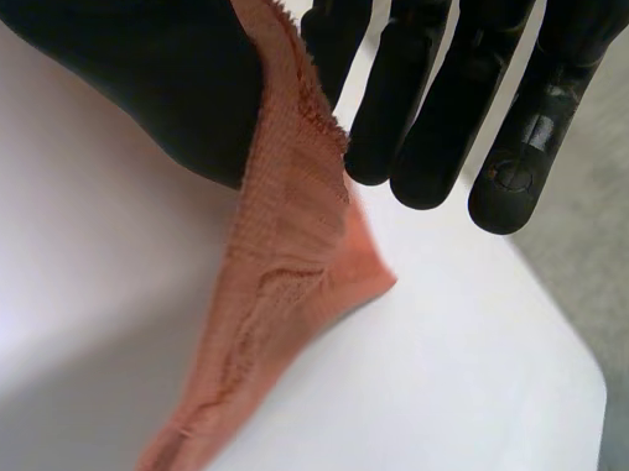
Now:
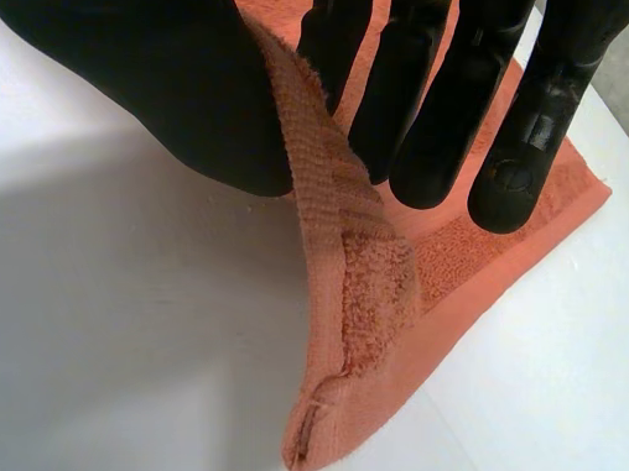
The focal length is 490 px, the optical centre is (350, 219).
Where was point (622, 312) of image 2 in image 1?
[445, 373]
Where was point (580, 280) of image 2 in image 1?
[406, 351]
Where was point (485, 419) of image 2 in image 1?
[304, 469]
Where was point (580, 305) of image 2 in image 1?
[403, 372]
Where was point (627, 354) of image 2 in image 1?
[444, 407]
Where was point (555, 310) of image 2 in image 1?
[379, 379]
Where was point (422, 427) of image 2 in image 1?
out of view
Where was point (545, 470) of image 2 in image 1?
out of view
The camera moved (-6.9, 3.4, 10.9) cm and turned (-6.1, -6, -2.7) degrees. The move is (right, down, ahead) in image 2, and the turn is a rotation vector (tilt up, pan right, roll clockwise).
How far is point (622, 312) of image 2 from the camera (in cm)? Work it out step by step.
Match in image 1: (445, 373)
Lens distortion: small
Without the rotation = (445, 373) rotated by (6.1, 6, 2.7) degrees = (490, 326)
Shift in x = 490 - 622 = -132 px
Pixels from centre = 490 - 350 = 140 px
Depth = (focal length * move right - pixels from centre * move ahead) / shift = (490 * (-6.9) - 140 * 10.9) / (-132) = (-3381 - 1526) / (-132) = -4907 / (-132) = 37.2 cm
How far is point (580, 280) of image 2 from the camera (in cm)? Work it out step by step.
Match in image 1: (406, 351)
Lens distortion: small
Without the rotation = (406, 351) rotated by (6.1, 6, 2.7) degrees = (452, 302)
Shift in x = 452 - 580 = -128 px
Pixels from centre = 452 - 350 = 102 px
Depth = (focal length * move right - pixels from centre * move ahead) / shift = (490 * (-6.9) - 102 * 10.9) / (-128) = (-3381 - 1111.8) / (-128) = -4492.8 / (-128) = 35.1 cm
